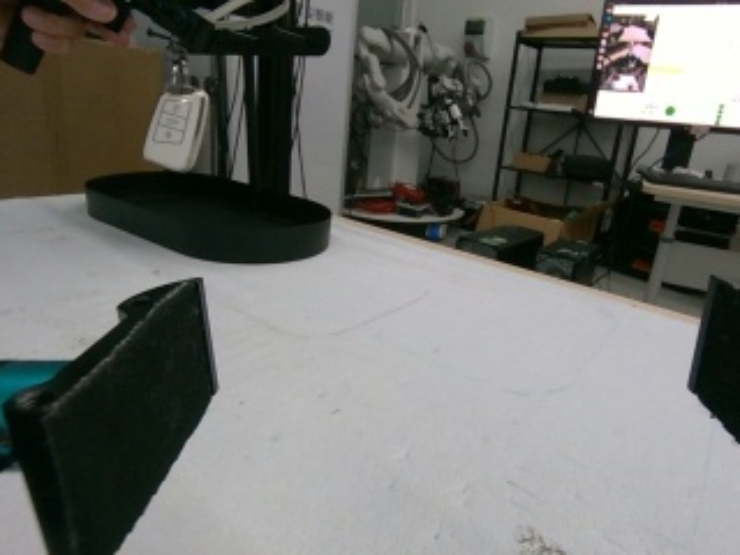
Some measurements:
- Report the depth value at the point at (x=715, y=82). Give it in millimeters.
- 1389 mm.
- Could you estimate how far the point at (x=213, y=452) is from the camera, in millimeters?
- 206 mm.
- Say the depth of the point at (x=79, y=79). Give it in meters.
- 1.775 m.
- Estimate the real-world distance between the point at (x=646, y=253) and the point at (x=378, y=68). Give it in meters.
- 1.799 m.
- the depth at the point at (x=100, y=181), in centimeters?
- 57.5 cm.
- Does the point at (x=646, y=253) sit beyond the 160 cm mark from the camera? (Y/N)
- Y.
